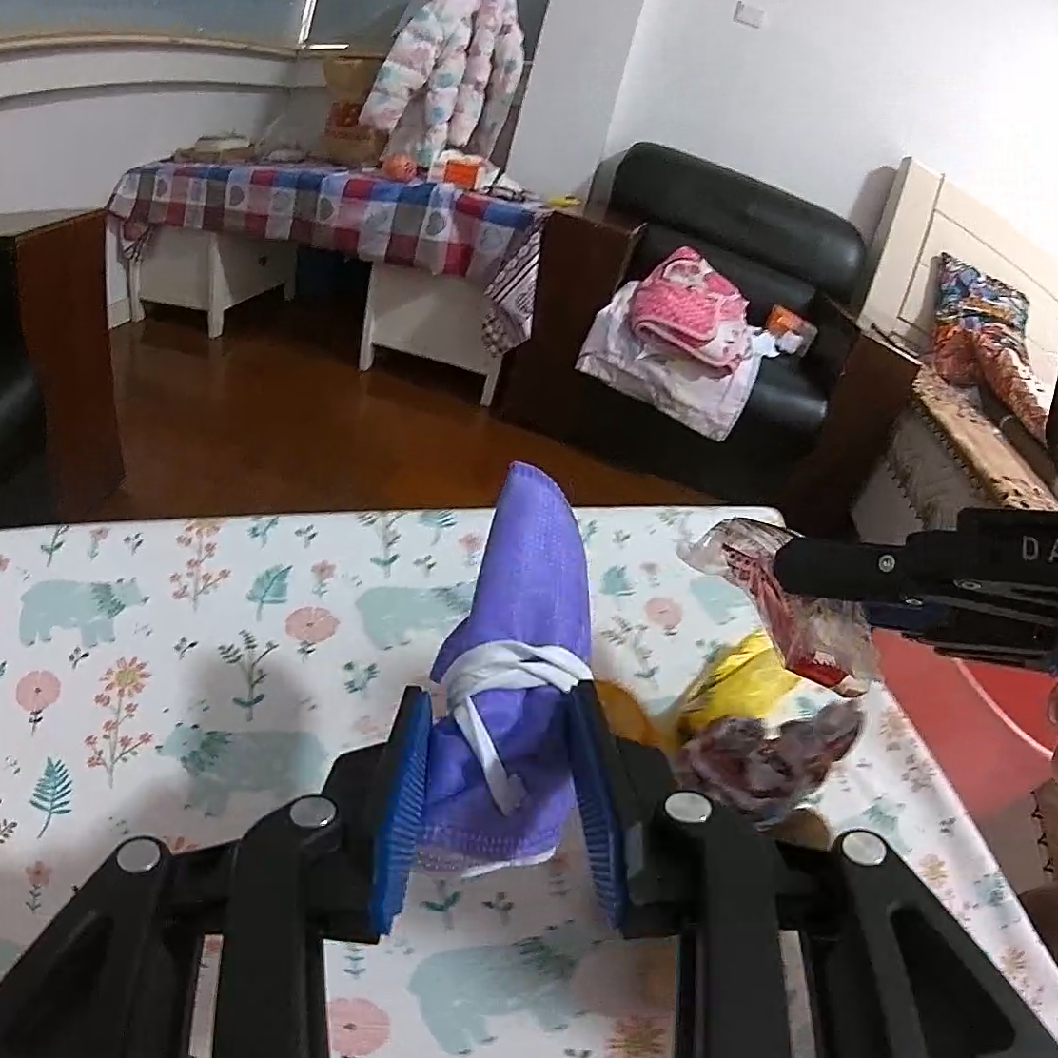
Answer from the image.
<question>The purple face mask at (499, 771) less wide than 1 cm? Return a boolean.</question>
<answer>false</answer>
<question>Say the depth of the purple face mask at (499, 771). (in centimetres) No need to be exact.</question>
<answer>About 11 cm from the camera.</answer>
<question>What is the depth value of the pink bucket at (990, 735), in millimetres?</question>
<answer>Depth: 255 mm.</answer>
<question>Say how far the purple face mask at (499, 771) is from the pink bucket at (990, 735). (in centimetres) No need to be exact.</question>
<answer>It's about 34 cm.</answer>
